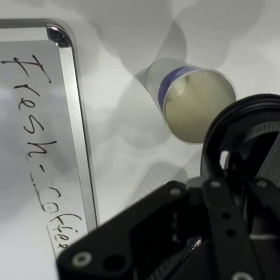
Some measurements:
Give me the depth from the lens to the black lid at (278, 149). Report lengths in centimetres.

about 15.6cm

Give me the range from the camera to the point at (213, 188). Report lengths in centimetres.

about 12.1cm

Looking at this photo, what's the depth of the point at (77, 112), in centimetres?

about 31.5cm

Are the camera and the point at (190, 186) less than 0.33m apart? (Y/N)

Y

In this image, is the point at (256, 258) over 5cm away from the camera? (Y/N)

Y

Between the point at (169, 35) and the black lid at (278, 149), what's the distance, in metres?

about 0.196m

